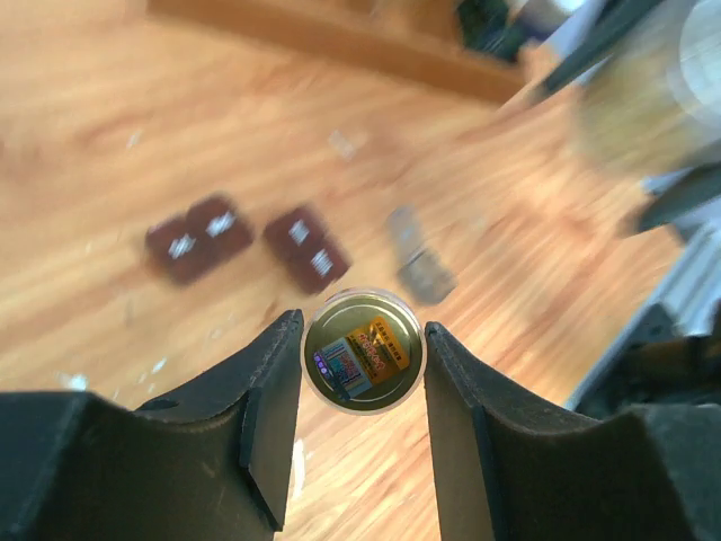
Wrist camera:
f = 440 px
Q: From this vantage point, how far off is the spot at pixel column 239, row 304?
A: 11.5 inches
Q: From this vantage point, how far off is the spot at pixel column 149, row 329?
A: 10.4 inches
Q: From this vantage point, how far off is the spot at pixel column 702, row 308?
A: 21.4 inches
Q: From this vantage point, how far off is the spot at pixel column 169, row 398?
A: 3.1 inches
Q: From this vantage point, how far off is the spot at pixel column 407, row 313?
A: 5.8 inches
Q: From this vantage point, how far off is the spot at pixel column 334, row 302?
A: 5.8 inches
